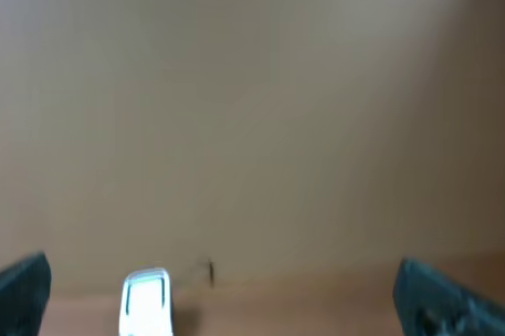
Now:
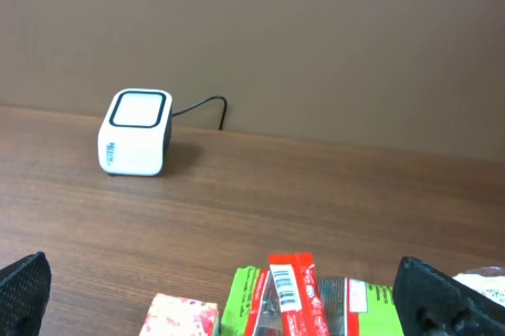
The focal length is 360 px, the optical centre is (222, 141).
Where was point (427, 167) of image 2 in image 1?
[378, 285]
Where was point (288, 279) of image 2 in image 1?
out of view
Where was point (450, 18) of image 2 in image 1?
[358, 173]
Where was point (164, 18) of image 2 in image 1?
[150, 210]
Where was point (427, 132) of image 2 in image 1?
[371, 252]
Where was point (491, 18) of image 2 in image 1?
[385, 168]
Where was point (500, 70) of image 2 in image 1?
[405, 200]
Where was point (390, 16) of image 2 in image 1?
[316, 179]
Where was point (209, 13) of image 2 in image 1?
[184, 201]
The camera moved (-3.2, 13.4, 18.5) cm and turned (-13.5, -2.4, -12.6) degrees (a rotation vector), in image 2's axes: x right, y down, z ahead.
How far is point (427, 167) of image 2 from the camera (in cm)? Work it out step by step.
In image 1: (378, 285)
Lens distortion: small
With the camera's turn undone = (378, 285) rotated by (13.5, 2.4, 12.6) degrees = (360, 225)
Disparity in x = 360 − 427 = -67 px
Pixels from centre = 360 − 222 = 138 px
Depth = (focal length × move right − pixels from centre × move ahead) ÷ disparity = (360 × (-3.2) − 138 × 18.5) ÷ (-67) = (-1152 − 2553) ÷ (-67) = -3705 ÷ (-67) = 55.3 cm
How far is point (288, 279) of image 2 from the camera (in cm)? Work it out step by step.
In image 1: out of view, so can't triangulate
Depth ≈ 25.3 cm
